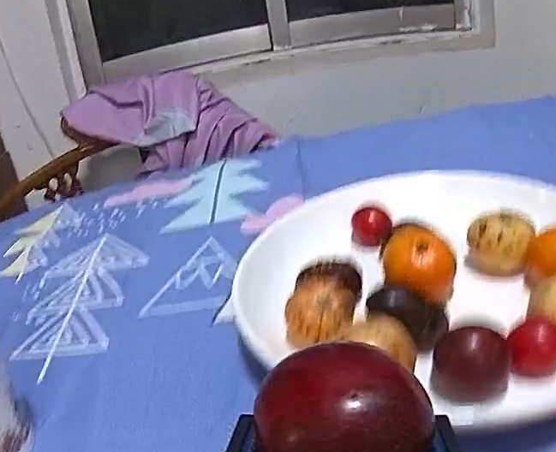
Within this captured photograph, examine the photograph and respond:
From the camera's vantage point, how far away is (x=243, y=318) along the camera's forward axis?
28.1 cm

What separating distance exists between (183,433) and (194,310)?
112mm

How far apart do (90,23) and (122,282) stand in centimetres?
121.3

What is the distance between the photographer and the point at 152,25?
1.408 metres

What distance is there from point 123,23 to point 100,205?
3.402 ft

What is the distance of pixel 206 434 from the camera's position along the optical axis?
259 mm

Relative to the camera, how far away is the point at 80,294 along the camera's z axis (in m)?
0.411

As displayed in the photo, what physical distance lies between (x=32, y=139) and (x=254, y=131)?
749 mm

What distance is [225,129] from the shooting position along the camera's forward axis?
1.028 m

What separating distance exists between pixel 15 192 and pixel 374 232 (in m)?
0.877

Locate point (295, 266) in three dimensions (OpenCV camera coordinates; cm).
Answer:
(1.2, 2.8, 35.8)

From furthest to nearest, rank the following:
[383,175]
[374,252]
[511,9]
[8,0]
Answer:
[511,9], [8,0], [383,175], [374,252]

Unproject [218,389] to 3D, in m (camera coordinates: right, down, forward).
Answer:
(-0.035, 0.091, 0.287)

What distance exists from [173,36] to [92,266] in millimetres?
1147

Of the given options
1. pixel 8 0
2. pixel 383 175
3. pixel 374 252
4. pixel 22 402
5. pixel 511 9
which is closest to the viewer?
pixel 22 402

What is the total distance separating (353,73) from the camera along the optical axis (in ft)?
4.497

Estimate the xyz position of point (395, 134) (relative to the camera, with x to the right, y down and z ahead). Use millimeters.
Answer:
(129, -104, 578)

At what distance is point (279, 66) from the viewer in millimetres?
1358

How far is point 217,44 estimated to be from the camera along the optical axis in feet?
4.679

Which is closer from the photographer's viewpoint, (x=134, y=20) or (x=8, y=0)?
(x=8, y=0)

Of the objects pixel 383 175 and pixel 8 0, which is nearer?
pixel 383 175

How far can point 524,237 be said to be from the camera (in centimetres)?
29.9

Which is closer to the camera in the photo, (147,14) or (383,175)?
(383,175)
